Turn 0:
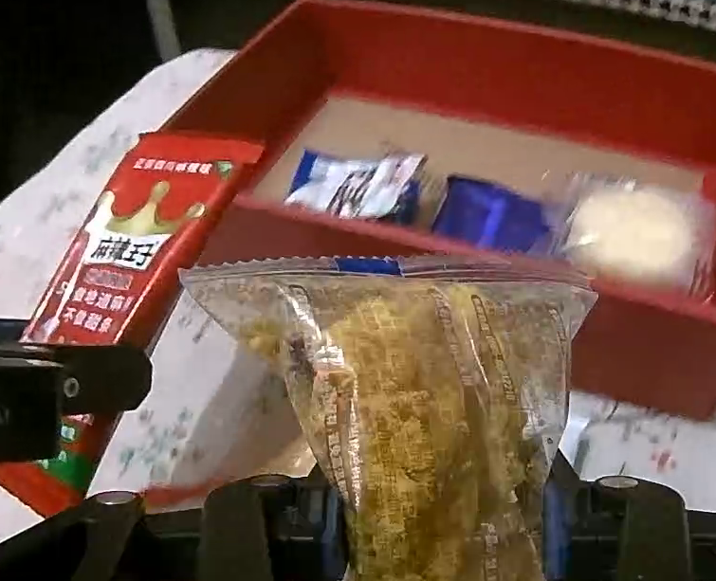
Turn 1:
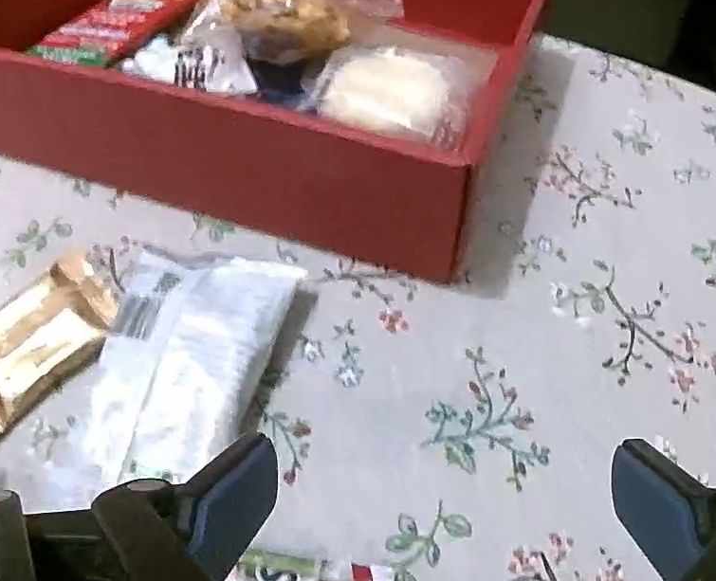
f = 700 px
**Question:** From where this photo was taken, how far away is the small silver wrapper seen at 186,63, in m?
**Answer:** That's 0.328 metres.

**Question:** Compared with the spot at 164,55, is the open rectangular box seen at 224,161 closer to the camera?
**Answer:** yes

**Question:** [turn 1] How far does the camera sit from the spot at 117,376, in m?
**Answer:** Depth: 0.242 metres.

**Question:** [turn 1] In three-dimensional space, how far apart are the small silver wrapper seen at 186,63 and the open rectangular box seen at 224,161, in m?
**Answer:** Looks like 0.087 metres.

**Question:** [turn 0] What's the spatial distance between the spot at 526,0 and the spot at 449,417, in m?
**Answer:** Best guess: 0.545 metres.

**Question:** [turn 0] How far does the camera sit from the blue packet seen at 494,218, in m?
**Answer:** Maybe 0.335 metres.

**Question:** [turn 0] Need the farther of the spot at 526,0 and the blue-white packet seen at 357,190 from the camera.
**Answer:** The more distant is the spot at 526,0.

